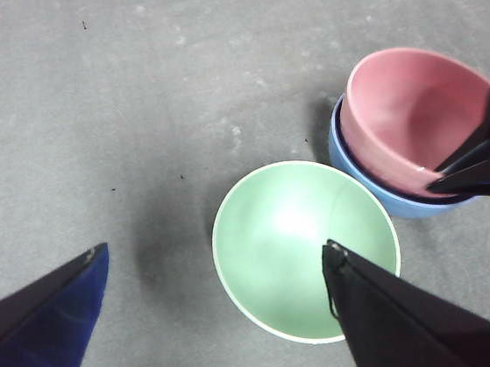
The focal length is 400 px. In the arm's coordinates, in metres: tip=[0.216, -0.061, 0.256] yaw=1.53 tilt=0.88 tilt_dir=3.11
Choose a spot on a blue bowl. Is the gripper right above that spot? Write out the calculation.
Blue bowl: at (399, 204)
Where the gripper would land: (218, 348)
Offset right in the image: about 0.153 m
Offset up in the image: about 0.102 m
Image right, in the arm's axes = (cos(yaw), sin(yaw)) = (cos(1.53), sin(1.53)) = (0.041, 0.999)
Image up, in the arm's axes = (-sin(yaw), cos(yaw)) = (-0.999, 0.041)
Move = offset right * image right + offset up * image up = 0.153 * (0.041, 0.999) + 0.102 * (-0.999, 0.041) = (-0.096, 0.157) m
New position = tip + move = (0.216, -0.061) + (-0.096, 0.157) = (0.120, 0.096) m
Length of the move = sqrt((-0.096)^2 + 0.157^2) = 0.184 m
Lined up (within 0.02 m)? 0.184 >= 0.02, so no
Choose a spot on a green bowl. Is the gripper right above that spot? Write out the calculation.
Green bowl: at (276, 217)
Where the gripper would land: (218, 348)
Offset right in the image: about 0.057 m
Offset up in the image: about 0.113 m
Image right, in the arm's axes = (cos(yaw), sin(yaw)) = (cos(1.53), sin(1.53)) = (0.041, 0.999)
Image up, in the arm's axes = (-sin(yaw), cos(yaw)) = (-0.999, 0.041)
Move = offset right * image right + offset up * image up = 0.057 * (0.041, 0.999) + 0.113 * (-0.999, 0.041) = (-0.111, 0.062) m
New position = tip + move = (0.216, -0.061) + (-0.111, 0.062) = (0.105, 0.001) m
Length of the move = sqrt((-0.111)^2 + 0.062^2) = 0.127 m
Lined up (within 0.02 m)? 0.127 >= 0.02, so no
